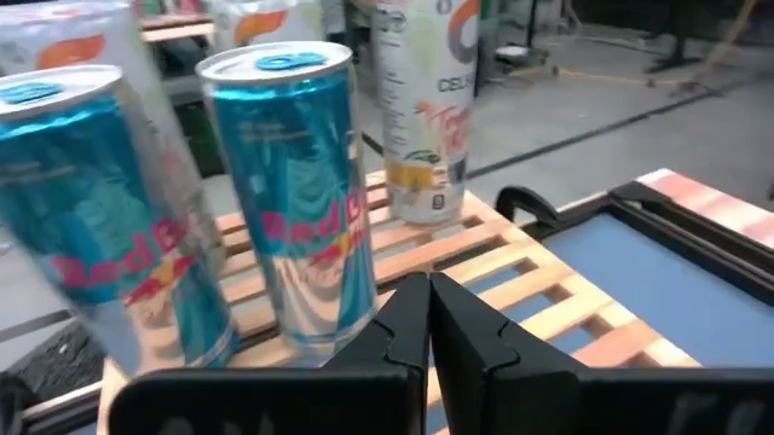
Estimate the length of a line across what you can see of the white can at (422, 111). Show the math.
True span: about 5.6 cm
Edges: (383, 111), (469, 111)
Span in pixels = 469 - 383 = 86 px
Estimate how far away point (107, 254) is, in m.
0.13
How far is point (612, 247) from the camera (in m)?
0.50
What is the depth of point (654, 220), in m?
0.52
